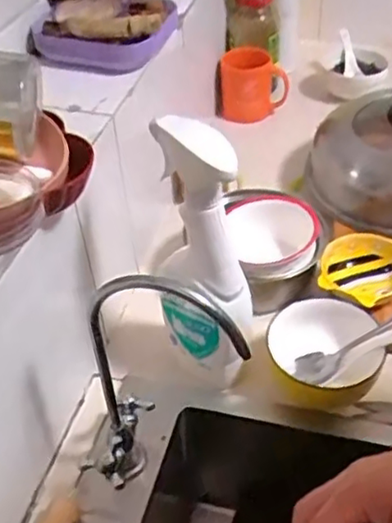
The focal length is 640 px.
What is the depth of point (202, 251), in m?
0.560
